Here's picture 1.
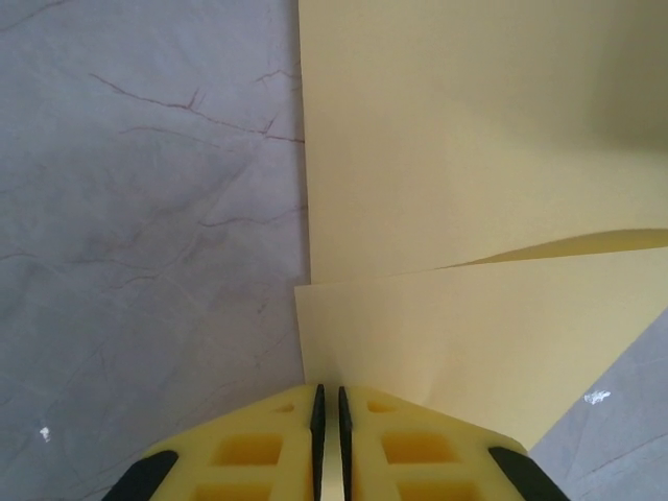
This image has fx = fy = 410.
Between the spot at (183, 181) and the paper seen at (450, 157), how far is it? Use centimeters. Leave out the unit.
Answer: 5.8
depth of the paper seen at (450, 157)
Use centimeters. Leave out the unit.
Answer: 9.3
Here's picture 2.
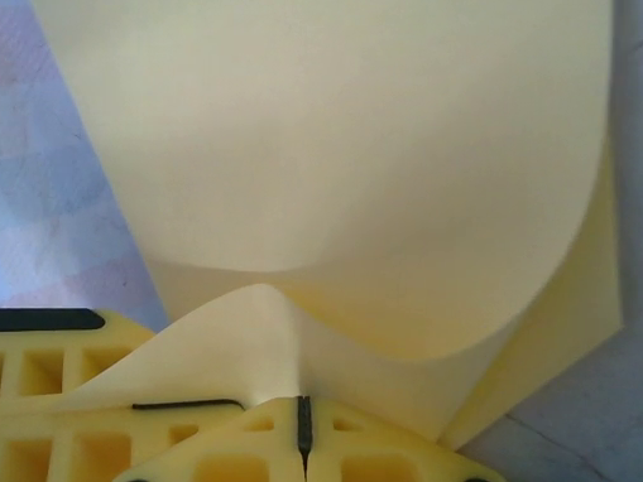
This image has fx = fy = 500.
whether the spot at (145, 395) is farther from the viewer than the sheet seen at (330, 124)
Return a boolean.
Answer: True
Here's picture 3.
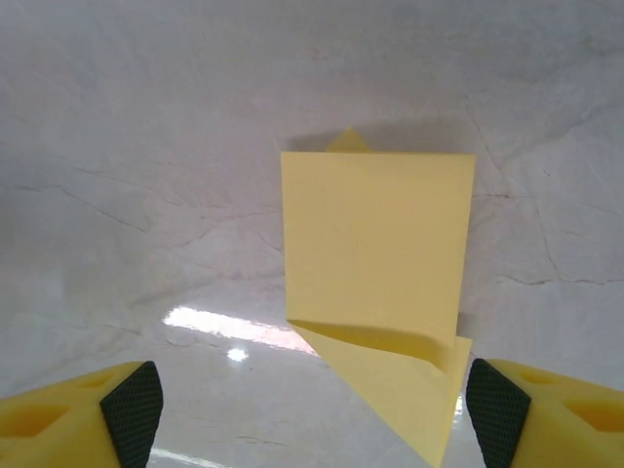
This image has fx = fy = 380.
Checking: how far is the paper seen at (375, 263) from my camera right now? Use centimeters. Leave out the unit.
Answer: 21.0
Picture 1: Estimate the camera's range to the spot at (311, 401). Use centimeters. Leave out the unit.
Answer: 7.9
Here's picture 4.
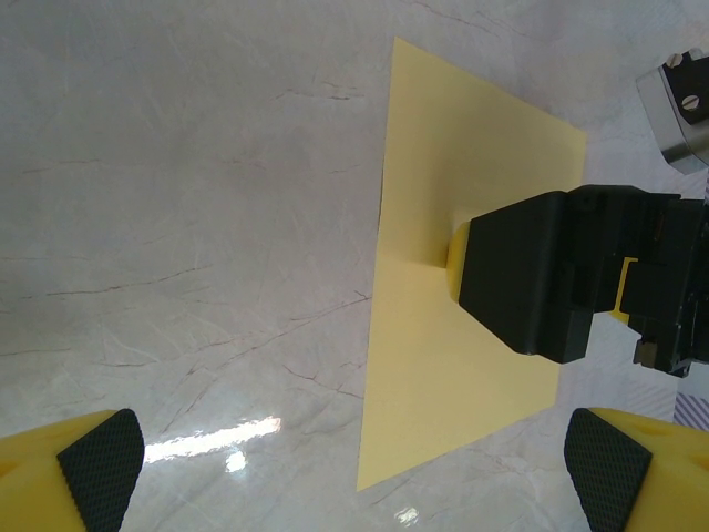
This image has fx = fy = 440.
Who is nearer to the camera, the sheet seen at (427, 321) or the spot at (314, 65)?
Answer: spot at (314, 65)
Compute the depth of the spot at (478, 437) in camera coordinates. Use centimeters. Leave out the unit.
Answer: 25.6
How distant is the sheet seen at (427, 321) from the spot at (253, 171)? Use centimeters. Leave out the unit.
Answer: 11.4
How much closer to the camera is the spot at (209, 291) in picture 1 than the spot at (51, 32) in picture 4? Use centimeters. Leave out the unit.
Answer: 2.3
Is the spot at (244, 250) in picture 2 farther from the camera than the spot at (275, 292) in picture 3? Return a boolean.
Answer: False
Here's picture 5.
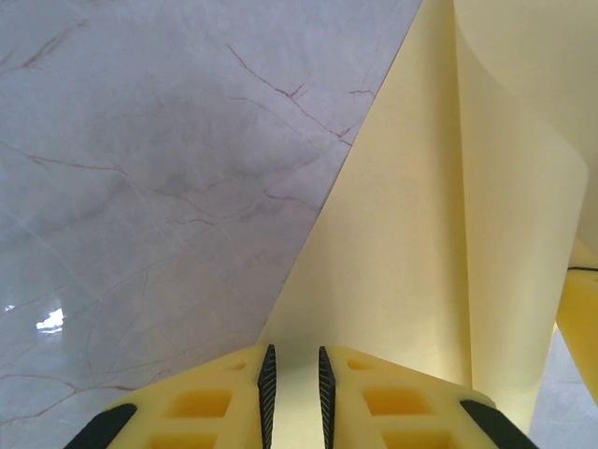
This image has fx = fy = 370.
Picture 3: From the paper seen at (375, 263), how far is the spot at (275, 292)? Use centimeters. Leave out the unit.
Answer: 6.4
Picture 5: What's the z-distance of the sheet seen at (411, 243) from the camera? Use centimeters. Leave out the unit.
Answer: 9.8
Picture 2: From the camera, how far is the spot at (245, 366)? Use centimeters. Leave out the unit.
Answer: 9.9
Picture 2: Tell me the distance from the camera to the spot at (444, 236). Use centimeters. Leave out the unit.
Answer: 6.2
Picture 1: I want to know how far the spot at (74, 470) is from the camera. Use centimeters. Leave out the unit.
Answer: 7.9
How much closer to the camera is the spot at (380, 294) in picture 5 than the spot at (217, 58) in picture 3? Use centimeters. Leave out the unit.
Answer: 11.1
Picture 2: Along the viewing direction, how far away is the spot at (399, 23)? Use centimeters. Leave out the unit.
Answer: 5.7
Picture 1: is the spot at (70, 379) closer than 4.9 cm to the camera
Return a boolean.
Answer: False
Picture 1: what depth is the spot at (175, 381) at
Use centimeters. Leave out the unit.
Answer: 8.3
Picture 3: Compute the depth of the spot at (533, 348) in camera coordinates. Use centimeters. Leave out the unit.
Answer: 22.4
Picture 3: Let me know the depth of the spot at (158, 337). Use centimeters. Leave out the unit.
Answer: 24.5
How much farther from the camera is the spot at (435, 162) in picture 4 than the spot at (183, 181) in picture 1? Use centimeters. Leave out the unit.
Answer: 12.6
